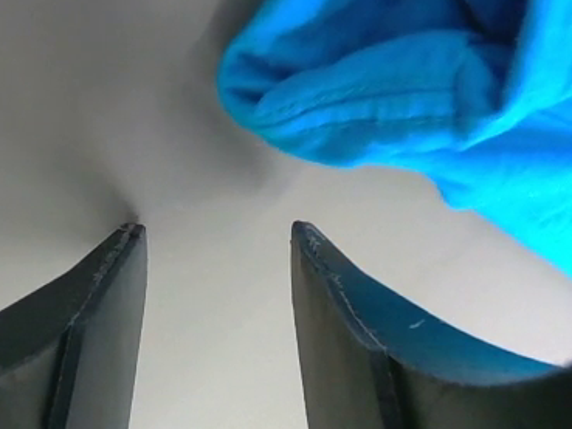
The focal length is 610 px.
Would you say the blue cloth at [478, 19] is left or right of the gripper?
Hmm, right.

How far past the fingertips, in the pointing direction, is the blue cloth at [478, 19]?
0.035 m ahead.

